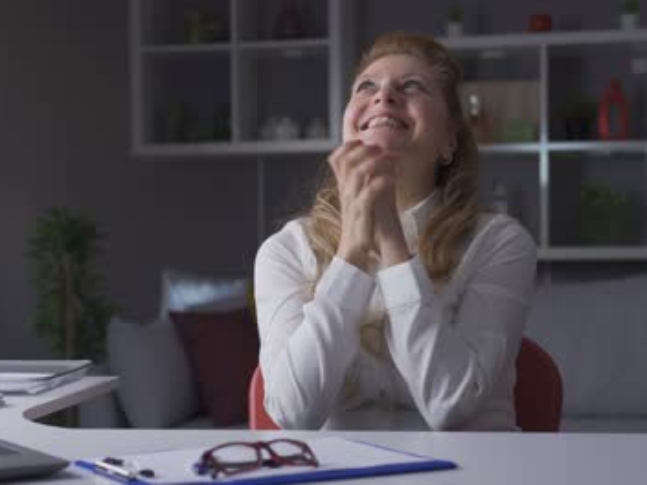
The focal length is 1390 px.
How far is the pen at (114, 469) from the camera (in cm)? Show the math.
Edges: (93, 462), (136, 476)
Physical span across the line of sight ~ 4.7 cm
Apparent span = sqrt((136 - 93)**2 + (476 - 462)**2) = 45 px
Distance = focal length * physical span / apparent span = 1390 * 4.7 / 45 = 145.2 cm
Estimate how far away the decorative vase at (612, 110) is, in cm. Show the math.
Edges: (614, 79), (614, 139)
Physical span across the line of sight ~ 23.8 cm
Apparent span = 139 - 79 = 60 px
Distance = focal length * physical span / apparent span = 1390 * 23.8 / 60 = 551.4 cm
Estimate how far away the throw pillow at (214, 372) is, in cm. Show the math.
Edges: (219, 311), (219, 426)
Physical span across the line of sight ~ 35.4 cm
Apparent span = 426 - 311 = 115 px
Distance = focal length * physical span / apparent span = 1390 * 35.4 / 115 = 427.9 cm
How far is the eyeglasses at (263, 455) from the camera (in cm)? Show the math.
Edges: (192, 465), (313, 451)
Physical span across the line of sight ~ 12.9 cm
Apparent span = sqrt((313 - 192)**2 + (465 - 451)**2) = 122 px
Distance = focal length * physical span / apparent span = 1390 * 12.9 / 122 = 147.0 cm
